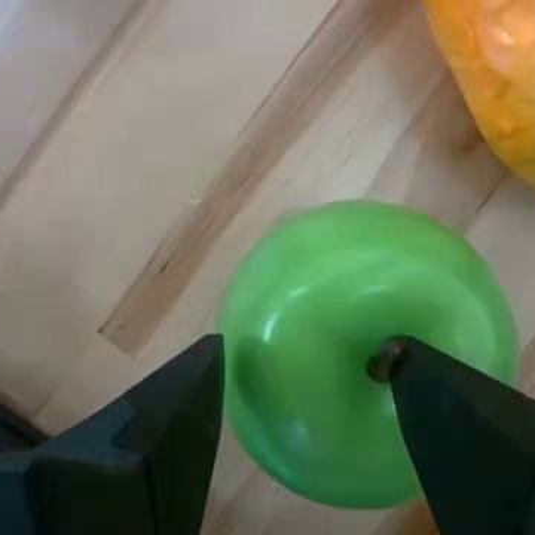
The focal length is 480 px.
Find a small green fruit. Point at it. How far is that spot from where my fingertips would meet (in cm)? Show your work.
Where the fingertips would meet: pixel (310, 356), depth ≈ 11.0 cm
Small green fruit: pixel (364, 349), depth ≈ 10.5 cm
Ahead = object depth − fingertip depth = 10.5 − 11.0 = -0.5 cm
Right of the fingertips ≈ 1.2 cm
Down from the fingertips ≈ -0.2 cm
Distance = √(ahead² + right² + down²) = √((-0.5)² + 1.2² + (-0.2)²) = 1.3 cm
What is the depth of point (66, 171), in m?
0.162
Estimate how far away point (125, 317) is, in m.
0.169
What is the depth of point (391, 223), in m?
0.110
